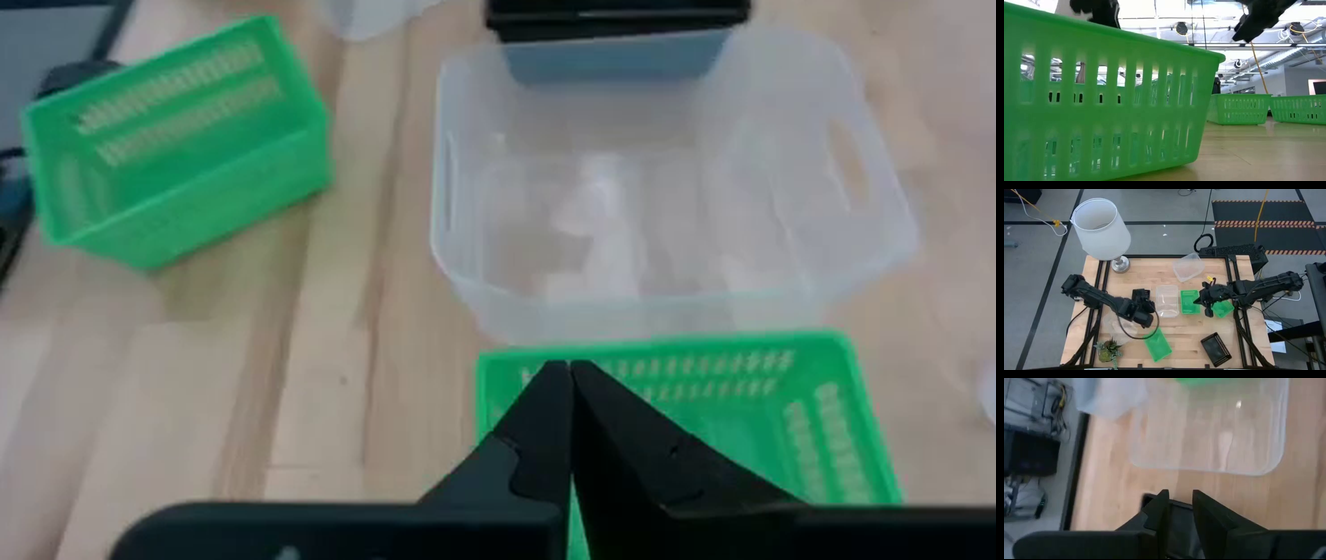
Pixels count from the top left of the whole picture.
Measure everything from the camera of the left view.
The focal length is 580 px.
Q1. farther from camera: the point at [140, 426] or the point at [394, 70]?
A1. point at [394, 70]

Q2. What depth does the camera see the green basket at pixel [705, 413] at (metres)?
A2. 0.258

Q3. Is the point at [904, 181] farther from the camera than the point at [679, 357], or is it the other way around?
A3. point at [904, 181]

